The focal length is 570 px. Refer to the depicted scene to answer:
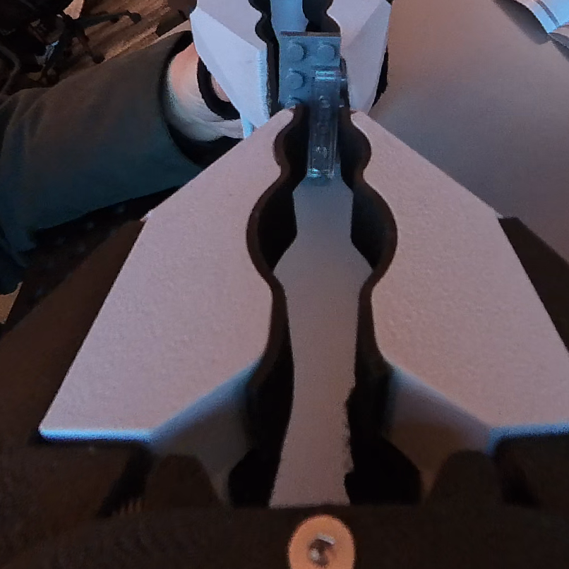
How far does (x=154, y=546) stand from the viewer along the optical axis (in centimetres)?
5.9

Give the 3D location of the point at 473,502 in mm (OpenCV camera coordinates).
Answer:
(19, 21, 62)

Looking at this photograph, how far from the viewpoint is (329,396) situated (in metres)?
0.22

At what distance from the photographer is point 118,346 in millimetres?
79

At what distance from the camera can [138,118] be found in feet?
1.02

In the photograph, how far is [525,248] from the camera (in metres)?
0.09

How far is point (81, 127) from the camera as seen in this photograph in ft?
1.09

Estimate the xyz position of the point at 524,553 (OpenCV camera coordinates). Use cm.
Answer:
(2.1, 2.3, 5.5)

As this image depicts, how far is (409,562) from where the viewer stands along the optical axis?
0.182 ft

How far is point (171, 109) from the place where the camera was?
1.019 ft

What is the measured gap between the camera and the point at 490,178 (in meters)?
0.24
